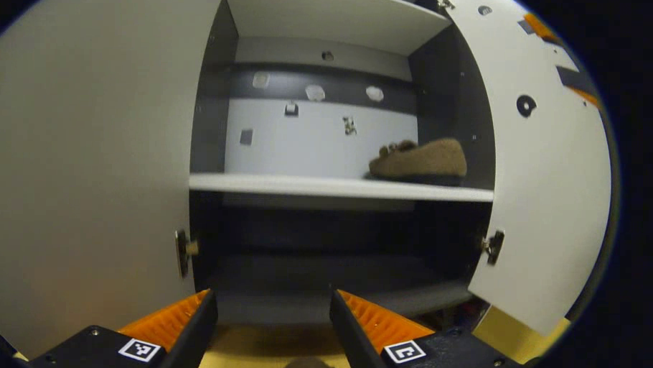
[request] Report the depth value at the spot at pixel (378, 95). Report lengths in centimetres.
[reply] 54.8 cm.
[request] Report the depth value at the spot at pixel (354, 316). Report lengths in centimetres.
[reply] 11.0 cm.
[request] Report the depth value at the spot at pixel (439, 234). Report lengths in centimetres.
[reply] 44.4 cm.
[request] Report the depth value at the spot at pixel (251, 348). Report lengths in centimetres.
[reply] 25.9 cm.
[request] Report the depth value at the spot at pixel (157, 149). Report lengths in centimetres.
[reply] 15.1 cm.
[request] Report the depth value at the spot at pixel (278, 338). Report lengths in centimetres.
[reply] 29.9 cm.
